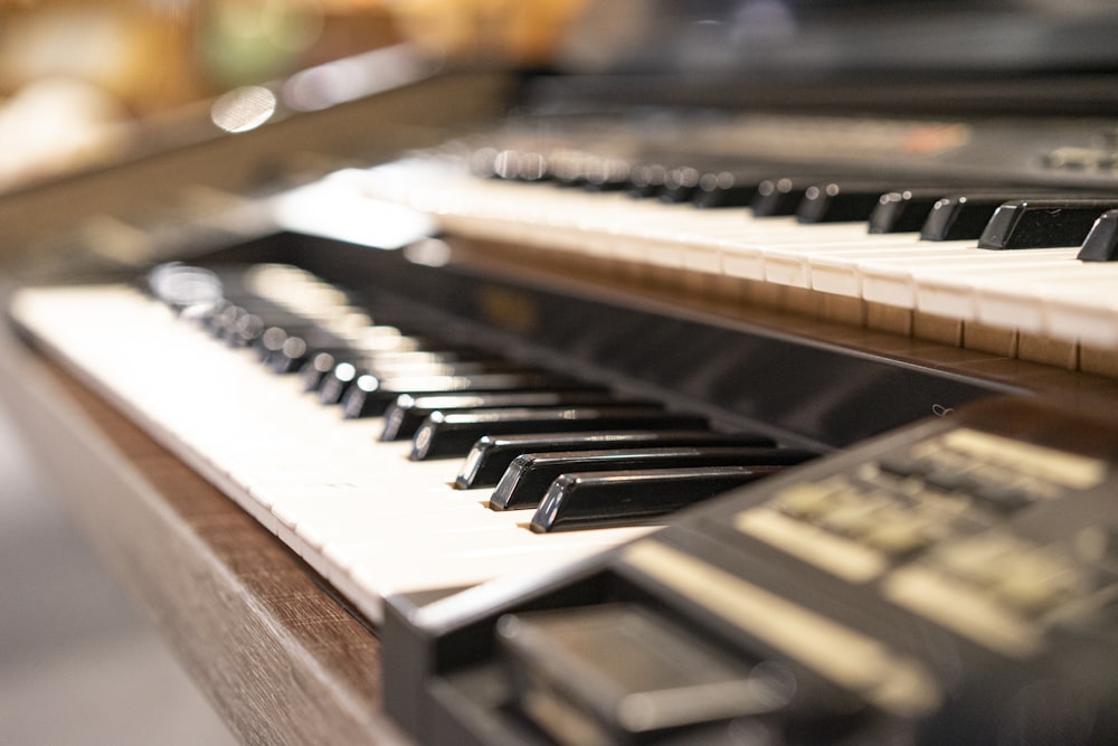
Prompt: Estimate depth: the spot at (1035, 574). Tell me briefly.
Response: 40.1 cm from the camera.

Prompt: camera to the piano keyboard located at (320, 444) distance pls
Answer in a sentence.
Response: The depth is 59.1 cm.

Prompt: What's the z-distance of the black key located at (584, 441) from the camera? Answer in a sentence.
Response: It's 55.3 cm away.

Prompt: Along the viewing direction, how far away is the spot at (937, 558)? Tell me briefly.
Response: Looks like 41.3 cm.

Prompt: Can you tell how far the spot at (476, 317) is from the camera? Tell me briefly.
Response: 77.5 cm, roughly.

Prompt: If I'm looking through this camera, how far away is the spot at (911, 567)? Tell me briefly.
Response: About 41.3 cm.

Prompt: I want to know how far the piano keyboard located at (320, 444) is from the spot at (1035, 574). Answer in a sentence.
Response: It comes to 26.4 cm.

